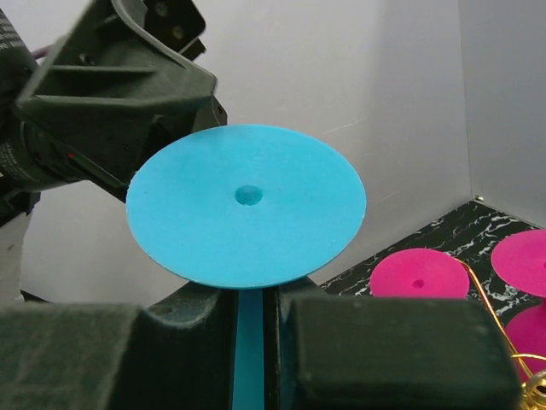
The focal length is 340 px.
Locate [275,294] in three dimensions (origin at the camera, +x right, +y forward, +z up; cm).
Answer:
(0.0, 8.8, -2.2)

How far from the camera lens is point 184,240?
0.094 meters

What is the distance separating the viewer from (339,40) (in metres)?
0.628

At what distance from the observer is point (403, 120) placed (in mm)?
738

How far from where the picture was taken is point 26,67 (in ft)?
0.669

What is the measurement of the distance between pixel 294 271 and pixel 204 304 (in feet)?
0.083

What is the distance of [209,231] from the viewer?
3.78 inches

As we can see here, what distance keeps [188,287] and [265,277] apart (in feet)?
0.068

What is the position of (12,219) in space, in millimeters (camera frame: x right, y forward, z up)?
(-210, 267, -9)

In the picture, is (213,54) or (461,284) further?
(213,54)

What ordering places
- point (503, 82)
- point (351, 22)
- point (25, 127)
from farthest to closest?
point (503, 82)
point (351, 22)
point (25, 127)

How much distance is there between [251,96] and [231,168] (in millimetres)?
541

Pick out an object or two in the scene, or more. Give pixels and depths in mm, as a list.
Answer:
- stem (247, 342): 101 mm

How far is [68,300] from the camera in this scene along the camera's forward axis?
651 millimetres

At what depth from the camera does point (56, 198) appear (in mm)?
576

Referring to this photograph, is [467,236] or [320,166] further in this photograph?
[467,236]

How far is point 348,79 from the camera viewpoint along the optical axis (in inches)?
26.10

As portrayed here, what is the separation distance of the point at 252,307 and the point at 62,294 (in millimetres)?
686
